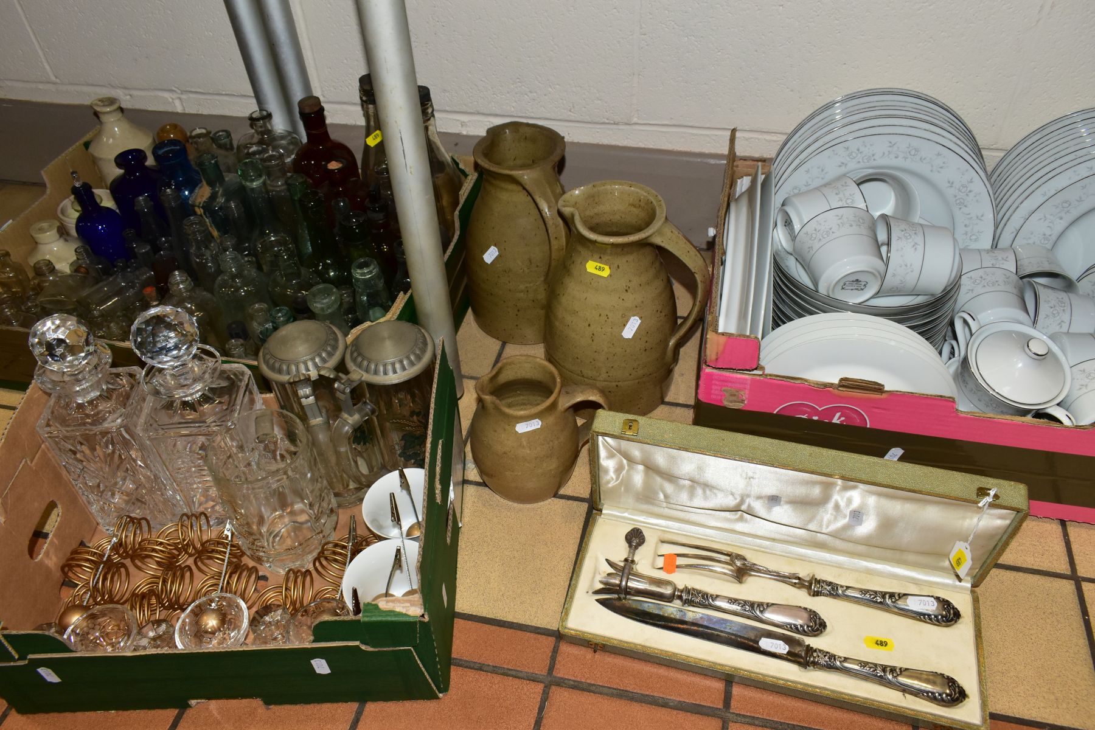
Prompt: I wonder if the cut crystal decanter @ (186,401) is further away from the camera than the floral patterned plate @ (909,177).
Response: nope

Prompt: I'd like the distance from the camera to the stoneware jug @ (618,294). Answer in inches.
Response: Depth: 44.0in.

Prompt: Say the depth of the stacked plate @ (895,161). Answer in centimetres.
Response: The stacked plate @ (895,161) sits about 122.9cm away.

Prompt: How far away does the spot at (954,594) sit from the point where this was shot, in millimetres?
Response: About 1048mm.

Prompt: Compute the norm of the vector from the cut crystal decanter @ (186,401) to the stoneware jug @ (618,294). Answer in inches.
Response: I'd say 18.8in.

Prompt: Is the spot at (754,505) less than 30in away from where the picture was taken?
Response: nope

